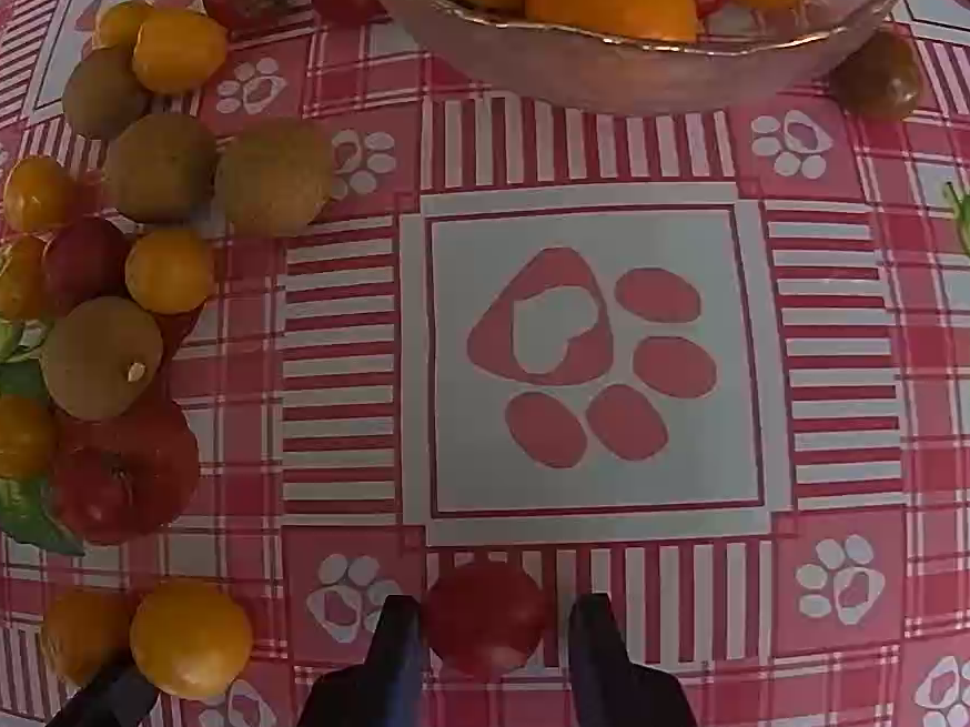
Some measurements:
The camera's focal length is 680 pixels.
**Question:** Would the small red cherry tomato at (485, 618) have to shift left in the image to move horizontally toward the brown fruit at (876, 74)?
a. no
b. yes
**Answer:** a.

**Question:** Would the NumPy slice img[:, :img.shape[1] // 2] include the brown fruit at (876, 74)?
a. yes
b. no
**Answer:** b.

